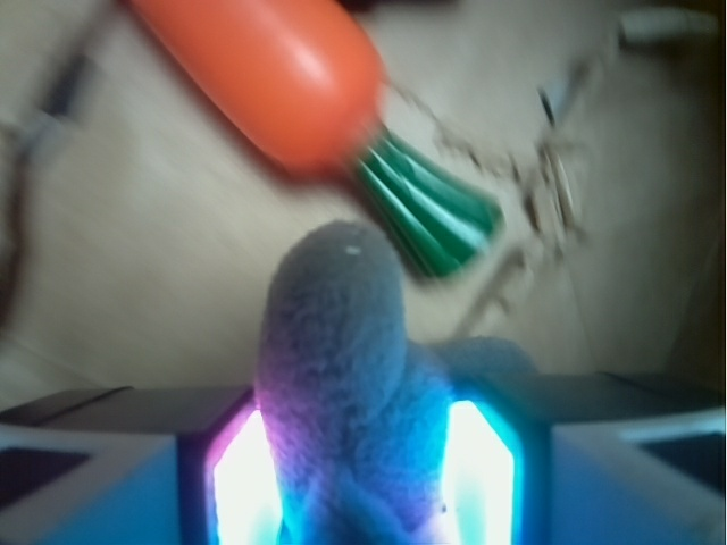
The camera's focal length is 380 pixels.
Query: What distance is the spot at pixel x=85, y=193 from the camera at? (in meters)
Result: The depth is 0.078 meters.
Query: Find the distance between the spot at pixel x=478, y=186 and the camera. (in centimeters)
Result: Somewhere near 8.7 centimeters.
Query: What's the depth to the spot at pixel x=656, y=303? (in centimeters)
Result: 8.9 centimeters from the camera.
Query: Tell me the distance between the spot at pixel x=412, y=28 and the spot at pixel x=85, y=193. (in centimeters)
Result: Close to 8.3 centimeters.
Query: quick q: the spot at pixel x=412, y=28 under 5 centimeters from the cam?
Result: no
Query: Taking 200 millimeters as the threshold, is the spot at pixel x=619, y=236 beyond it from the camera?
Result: no
